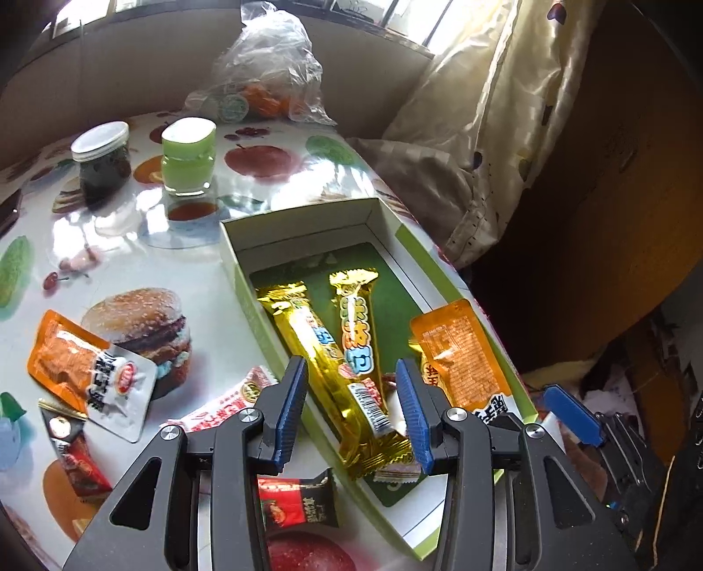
Out of point (327,204) and the red-white packet at (220,406), which is closer in? Answer in JSON.
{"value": "red-white packet at (220,406)"}
The counter at (132,246): more than 40 cm from the lens or not? Answer in JSON.
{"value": false}
Quick check: how far is the green box at (308,220) from the counter at (132,246)? [centimeters] Answer in JSON.
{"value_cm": 15.3}
Check whether the distance from the camera to the green box at (308,220) is below 50 cm. Answer in JSON.
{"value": true}
Estimate the real-world distance between point (442,504) and the red-white packet at (220,406). [centimeters] Answer in JSON.
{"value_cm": 15.9}
Distance of point (191,103) from the lens? [centimeters] Answer in JSON.
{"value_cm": 27.5}
Kindly provide the distance between point (224,179) and point (191,103). [centimeters] Answer in JSON.
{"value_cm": 19.8}
